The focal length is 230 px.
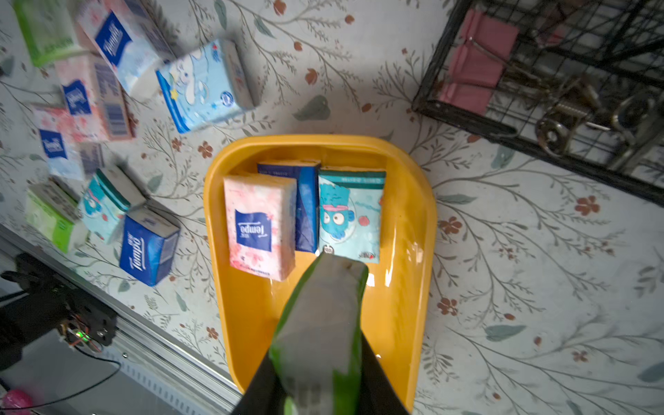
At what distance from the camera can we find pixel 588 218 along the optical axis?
0.580ft

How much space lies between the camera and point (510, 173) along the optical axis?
0.598ft

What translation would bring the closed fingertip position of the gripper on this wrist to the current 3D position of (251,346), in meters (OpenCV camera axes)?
(-0.073, 0.088, 0.146)

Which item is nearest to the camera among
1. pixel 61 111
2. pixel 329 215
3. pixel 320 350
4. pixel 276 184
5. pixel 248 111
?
pixel 320 350

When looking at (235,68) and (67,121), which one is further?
(67,121)

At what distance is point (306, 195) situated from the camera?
190 millimetres

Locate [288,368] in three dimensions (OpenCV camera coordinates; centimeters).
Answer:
(-0.9, 4.2, 6.4)

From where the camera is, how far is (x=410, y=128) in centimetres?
19.2

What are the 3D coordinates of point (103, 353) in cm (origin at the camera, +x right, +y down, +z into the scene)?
(-36.7, 23.7, 39.3)

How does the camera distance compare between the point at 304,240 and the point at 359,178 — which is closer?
the point at 359,178

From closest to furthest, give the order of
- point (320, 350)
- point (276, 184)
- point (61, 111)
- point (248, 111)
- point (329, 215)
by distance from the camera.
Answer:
point (320, 350), point (276, 184), point (329, 215), point (248, 111), point (61, 111)

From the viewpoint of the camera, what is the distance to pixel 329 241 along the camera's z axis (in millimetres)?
198

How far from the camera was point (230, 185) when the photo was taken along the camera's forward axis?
179 millimetres

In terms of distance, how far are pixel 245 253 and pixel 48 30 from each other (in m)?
0.281

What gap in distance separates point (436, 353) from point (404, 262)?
115mm

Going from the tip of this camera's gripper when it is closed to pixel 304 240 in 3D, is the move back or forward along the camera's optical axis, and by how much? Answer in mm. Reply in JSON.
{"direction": "forward", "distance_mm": 108}

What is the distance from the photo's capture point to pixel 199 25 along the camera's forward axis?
217mm

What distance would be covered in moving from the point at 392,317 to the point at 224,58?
0.266m

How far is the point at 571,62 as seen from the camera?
0.152 metres

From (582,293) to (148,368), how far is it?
22.44 inches

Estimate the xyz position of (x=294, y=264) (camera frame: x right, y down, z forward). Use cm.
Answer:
(-2.4, 5.0, 20.4)

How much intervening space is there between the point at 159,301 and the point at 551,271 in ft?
1.495

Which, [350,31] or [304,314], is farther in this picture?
[350,31]

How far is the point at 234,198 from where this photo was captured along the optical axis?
0.181 meters

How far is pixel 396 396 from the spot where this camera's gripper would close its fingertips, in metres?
0.040

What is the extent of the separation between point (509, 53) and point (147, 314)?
1.626 ft

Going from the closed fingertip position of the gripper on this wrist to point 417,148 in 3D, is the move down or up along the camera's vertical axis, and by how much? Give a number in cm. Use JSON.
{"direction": "up", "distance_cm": 9.3}
